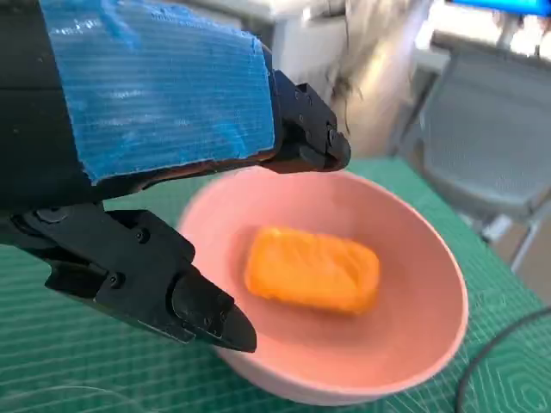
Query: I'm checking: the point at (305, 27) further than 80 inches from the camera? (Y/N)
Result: N
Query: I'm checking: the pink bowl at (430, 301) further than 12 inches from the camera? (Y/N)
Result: N
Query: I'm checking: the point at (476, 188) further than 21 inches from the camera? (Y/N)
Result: Y
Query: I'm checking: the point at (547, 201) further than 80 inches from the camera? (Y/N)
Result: N
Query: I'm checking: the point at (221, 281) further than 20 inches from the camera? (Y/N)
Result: N
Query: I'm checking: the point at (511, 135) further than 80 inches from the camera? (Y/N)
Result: N
